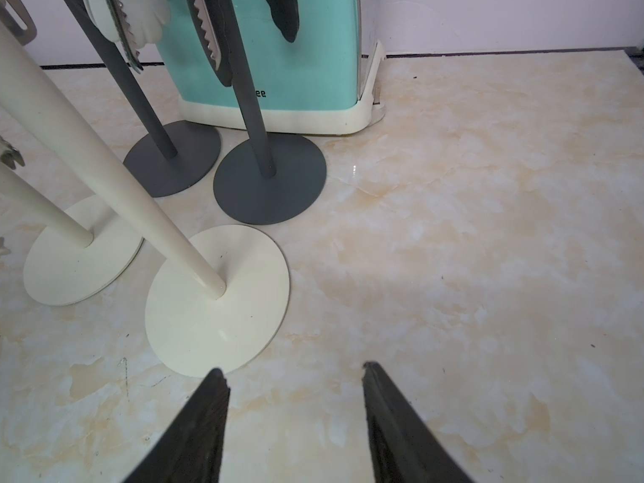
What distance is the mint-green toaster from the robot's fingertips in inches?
approximately 11.3 inches
